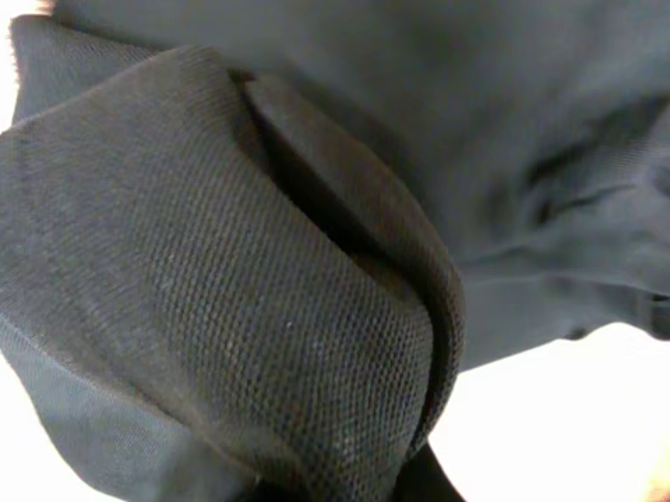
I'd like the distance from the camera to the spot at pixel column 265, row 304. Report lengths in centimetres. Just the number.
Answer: 7.3
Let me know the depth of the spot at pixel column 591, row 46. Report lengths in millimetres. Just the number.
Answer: 170
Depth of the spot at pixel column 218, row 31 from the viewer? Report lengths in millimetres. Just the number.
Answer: 139
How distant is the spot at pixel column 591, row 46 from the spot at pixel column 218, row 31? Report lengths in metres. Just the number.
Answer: 0.139
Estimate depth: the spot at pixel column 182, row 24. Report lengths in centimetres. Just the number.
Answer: 13.5
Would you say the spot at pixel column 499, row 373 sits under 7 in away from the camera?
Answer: No.
